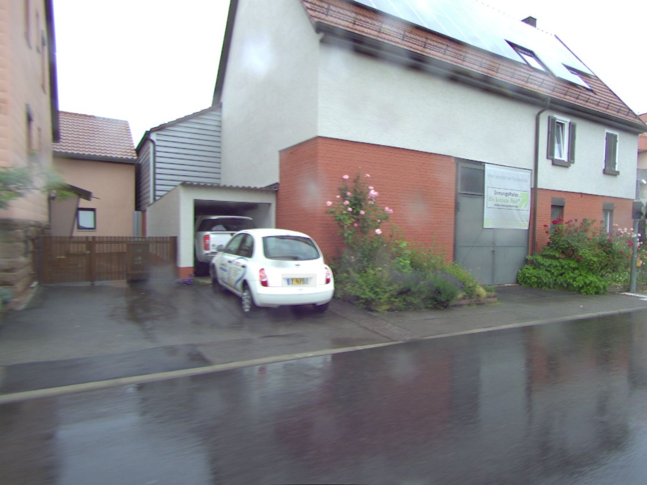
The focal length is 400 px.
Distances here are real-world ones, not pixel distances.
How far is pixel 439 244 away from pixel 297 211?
4428 millimetres

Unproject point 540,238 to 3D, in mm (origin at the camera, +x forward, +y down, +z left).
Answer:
(14382, -145, -7841)

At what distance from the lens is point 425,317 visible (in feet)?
25.9

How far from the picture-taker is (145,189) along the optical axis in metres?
18.3

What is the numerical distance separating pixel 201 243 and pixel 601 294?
1188cm

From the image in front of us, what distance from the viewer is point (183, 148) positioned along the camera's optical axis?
15.8 m

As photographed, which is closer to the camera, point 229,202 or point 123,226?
point 229,202

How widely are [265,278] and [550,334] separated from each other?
11.0 metres

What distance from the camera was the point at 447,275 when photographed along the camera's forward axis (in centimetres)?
876

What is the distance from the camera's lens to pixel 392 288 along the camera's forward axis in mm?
8237

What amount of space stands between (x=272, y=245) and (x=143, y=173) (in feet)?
44.4

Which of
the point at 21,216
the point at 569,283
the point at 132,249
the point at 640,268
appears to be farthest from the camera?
the point at 640,268

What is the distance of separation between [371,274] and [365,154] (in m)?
3.34

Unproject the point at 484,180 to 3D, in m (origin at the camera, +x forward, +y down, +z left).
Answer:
(12.62, -1.90, -5.09)

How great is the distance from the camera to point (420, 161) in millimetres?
11237

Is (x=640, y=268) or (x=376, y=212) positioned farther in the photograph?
(x=640, y=268)

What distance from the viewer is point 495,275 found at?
13.1 m

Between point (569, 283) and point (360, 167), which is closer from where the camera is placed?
point (360, 167)

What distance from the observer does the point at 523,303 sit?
9674 millimetres

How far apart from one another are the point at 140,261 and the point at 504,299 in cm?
946

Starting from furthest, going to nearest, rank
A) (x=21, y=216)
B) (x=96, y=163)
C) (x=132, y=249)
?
(x=96, y=163) → (x=132, y=249) → (x=21, y=216)

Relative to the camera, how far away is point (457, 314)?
26.9ft

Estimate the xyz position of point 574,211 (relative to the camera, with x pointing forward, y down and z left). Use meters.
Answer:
(15.47, -1.17, -9.76)
